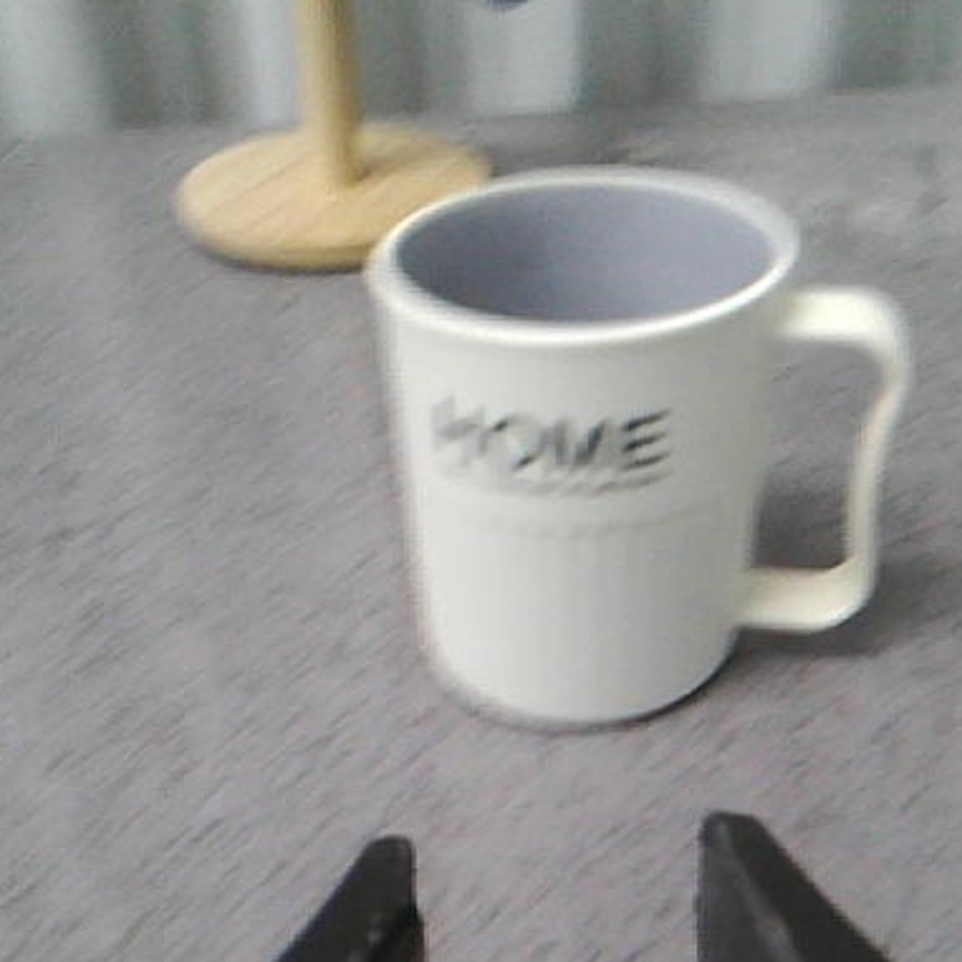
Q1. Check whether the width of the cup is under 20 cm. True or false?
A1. True.

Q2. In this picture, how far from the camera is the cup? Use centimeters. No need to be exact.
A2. Around 23 cm.

